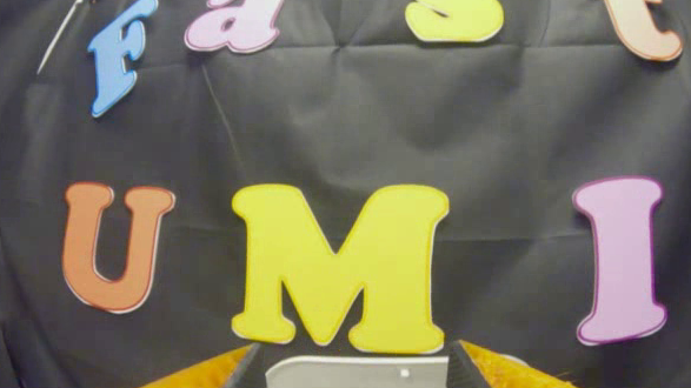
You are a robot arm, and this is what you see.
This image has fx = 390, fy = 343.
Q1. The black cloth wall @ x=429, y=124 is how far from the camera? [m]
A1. 0.588 m

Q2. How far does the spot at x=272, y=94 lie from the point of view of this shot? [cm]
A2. 64.6 cm

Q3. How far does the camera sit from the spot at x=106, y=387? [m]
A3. 0.587 m

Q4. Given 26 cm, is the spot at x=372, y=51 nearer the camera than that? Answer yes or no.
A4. No

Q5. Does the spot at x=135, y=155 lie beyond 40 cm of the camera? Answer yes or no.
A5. Yes

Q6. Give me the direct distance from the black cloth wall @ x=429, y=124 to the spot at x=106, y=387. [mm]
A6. 897 mm

